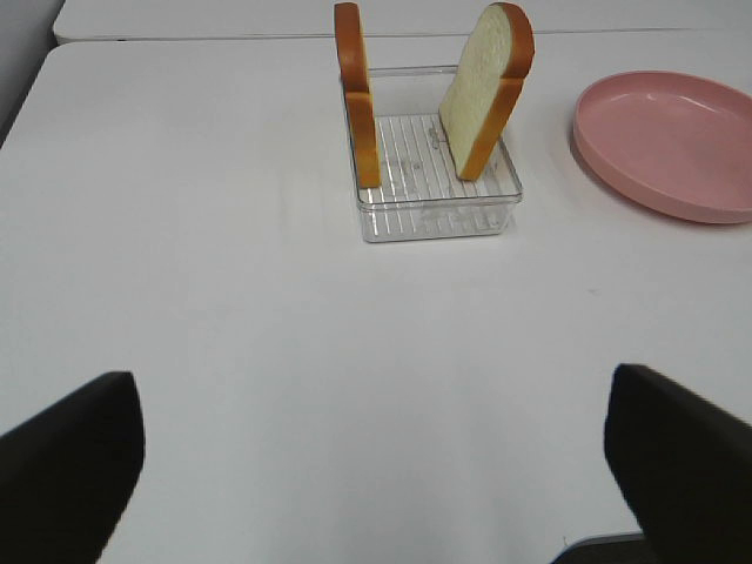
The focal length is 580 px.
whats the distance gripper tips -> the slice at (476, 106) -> 40.6 centimeters
